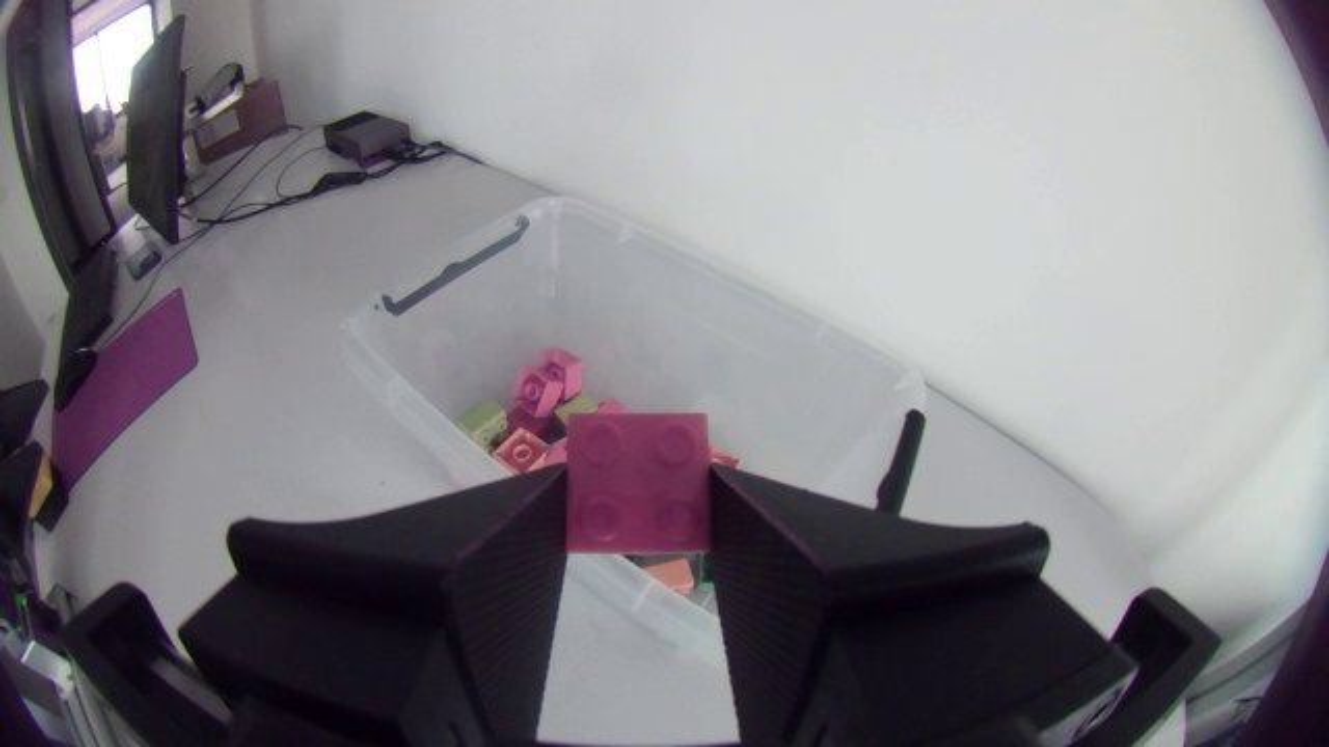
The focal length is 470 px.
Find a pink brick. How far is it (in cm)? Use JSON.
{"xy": [638, 482], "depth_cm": 9.8}
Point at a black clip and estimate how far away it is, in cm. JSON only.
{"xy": [896, 461], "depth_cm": 18.7}
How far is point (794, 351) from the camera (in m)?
0.268
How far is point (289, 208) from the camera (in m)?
0.636
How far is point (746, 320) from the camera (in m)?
0.279
